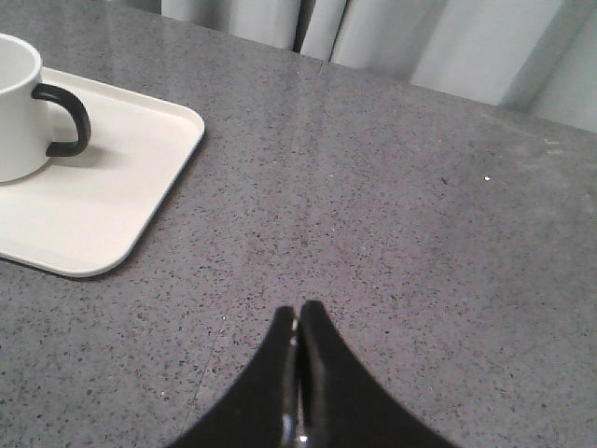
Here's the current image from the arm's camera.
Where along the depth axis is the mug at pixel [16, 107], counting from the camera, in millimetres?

335mm

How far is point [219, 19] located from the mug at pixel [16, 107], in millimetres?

382mm

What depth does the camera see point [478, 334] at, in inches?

14.2in

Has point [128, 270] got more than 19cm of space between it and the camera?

Yes

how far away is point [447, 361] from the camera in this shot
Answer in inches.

13.4in

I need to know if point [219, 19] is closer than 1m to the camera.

Yes

